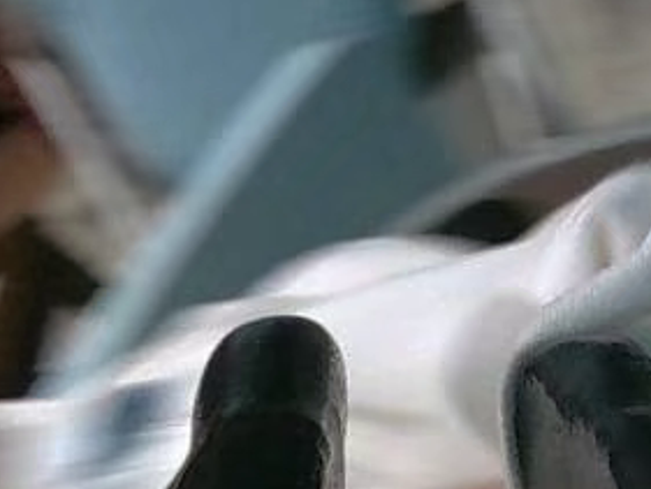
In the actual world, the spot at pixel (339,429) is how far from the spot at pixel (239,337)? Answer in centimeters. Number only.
1.7
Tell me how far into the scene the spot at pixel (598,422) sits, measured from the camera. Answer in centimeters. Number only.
7.5
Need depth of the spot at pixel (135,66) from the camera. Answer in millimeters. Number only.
885
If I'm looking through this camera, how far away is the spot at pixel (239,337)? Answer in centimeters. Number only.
9.7
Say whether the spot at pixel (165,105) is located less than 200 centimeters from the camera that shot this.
Yes
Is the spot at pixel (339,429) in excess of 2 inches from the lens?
Yes
